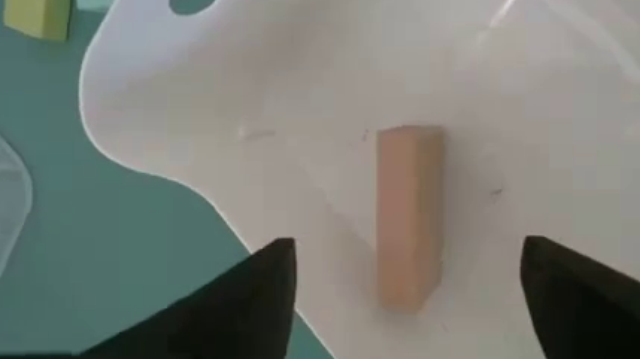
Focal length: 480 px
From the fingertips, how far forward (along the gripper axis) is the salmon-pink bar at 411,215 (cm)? 4.4 centimeters along the approach axis.
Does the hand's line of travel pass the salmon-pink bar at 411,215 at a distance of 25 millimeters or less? yes
